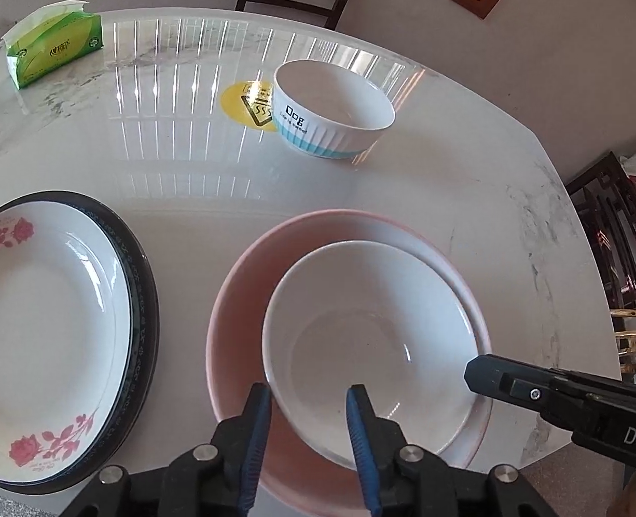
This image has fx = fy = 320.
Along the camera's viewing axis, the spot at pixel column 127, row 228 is 17.5 cm out.
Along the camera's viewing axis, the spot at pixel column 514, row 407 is 24.9 cm out.
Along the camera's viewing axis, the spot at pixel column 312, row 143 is 25.8 cm out.
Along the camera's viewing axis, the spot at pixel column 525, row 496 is 4.7 cm out.
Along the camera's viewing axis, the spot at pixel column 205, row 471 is 6.1 cm out.
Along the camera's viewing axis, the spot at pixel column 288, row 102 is 23.4 cm out.
